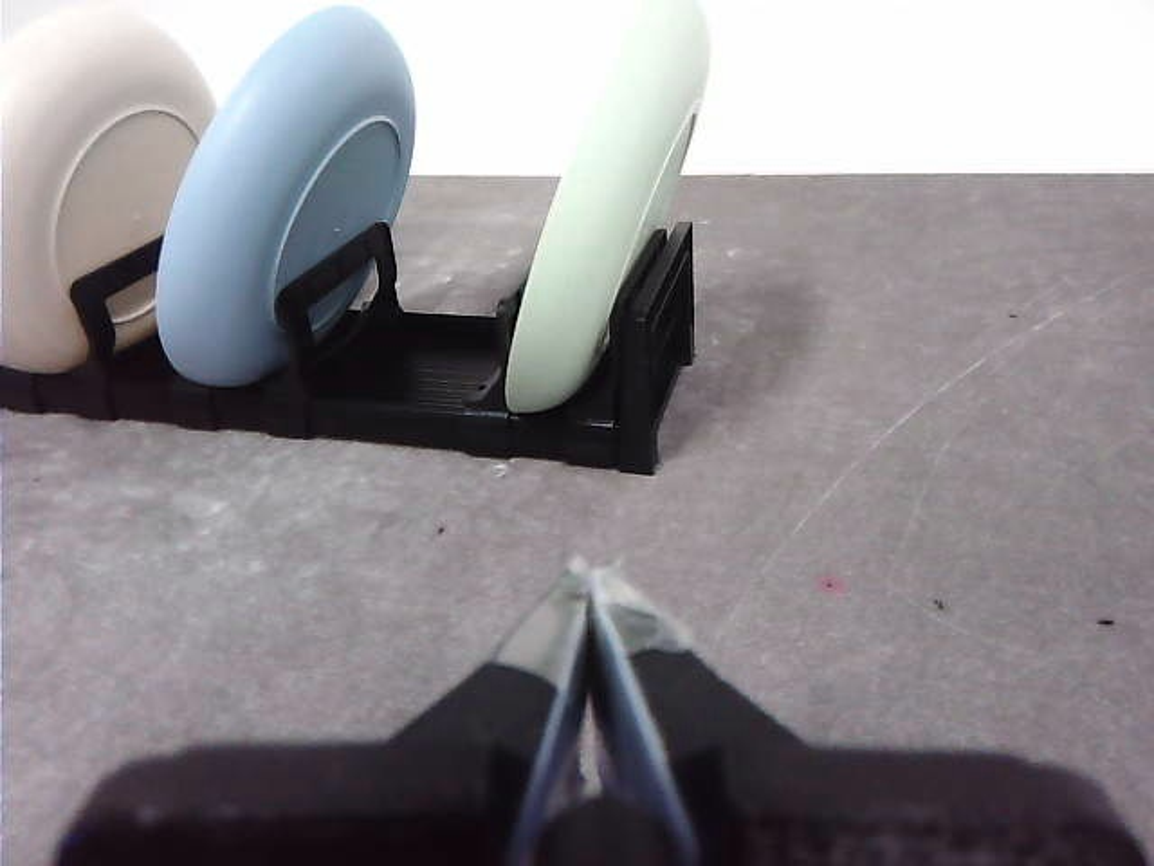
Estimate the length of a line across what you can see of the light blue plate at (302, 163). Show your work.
Physical span: about 17.6 cm
Edge pixels: (165, 350), (395, 47)
Span in the image = sqrt((395 - 165)^2 + (350 - 47)^2) = 380 px
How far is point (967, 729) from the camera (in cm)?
24.5
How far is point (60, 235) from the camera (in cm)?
39.0
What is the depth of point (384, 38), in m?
0.381
